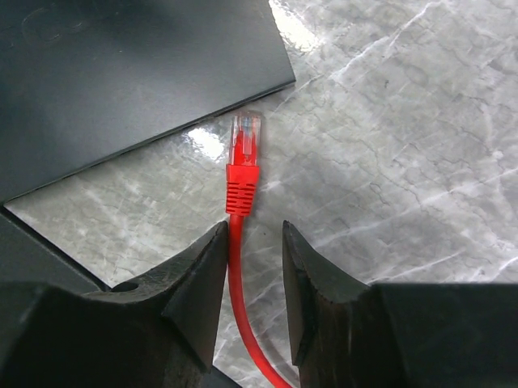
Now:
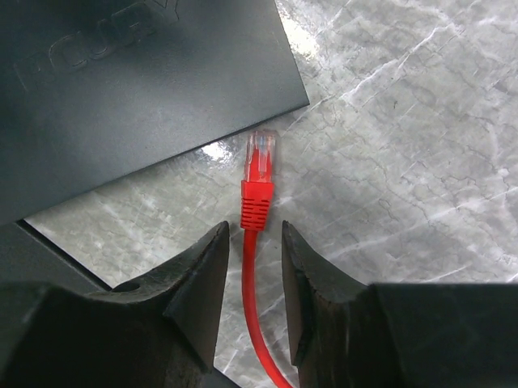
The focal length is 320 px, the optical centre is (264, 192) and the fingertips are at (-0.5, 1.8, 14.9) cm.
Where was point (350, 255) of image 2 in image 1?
[340, 241]
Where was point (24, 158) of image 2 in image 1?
out of view
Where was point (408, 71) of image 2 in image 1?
[399, 49]
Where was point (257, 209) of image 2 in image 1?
[242, 193]
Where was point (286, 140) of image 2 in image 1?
[273, 122]
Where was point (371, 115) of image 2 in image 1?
[361, 95]
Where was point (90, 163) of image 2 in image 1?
[68, 144]
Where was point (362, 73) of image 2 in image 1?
[352, 51]
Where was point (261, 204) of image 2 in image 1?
[247, 188]
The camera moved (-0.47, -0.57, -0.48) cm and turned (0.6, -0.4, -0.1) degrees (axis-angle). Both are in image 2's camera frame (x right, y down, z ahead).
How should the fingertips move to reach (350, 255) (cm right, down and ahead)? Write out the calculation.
In image 1: (340, 241)
Lens distortion: small
Corrected for the turn = (340, 241) rotated by (-0.6, 0.4, 0.1) degrees = (342, 245)
Parallax in y = 245 - 255 = -10 px
Pixels from centre = 245 - 192 = 53 px
Depth = (focal length * move down - pixels from centre * move ahead) / parallax = (320 * (-0.57) - 53 * (-0.48)) / (-10) = (-182.4 - (-25.44)) / (-10) = -156.96 / (-10) = 15.7 cm
Right of the camera = (x - centre x) * depth / focal length = (350 - 264) * 15.7 / 320 = 4.2 cm
Down from the camera = (y - centre y) * depth / focal length = (255 - 192) * 15.7 / 320 = 3.1 cm
Offset = (right, down, depth) - fingertips = (4.2, 3.1, 15.7) - (-0.5, 1.8, 14.9) = (4.7, 1.3, 0.8) cm
Would the fingertips close on that exact spot? maybe
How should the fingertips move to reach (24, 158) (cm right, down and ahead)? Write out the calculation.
In image 1: out of view, so can't triangulate
Depth by eye: about 13.1 cm
Right of the camera: about -10.0 cm
Down from the camera: about -1.4 cm
Offset = (right, down, depth) - fingertips = (-10.0, -1.4, 13.1) - (-0.5, 1.8, 14.9) = (-9.5, -3.2, -1.8) cm
Would the fingertips close on that exact spot? no
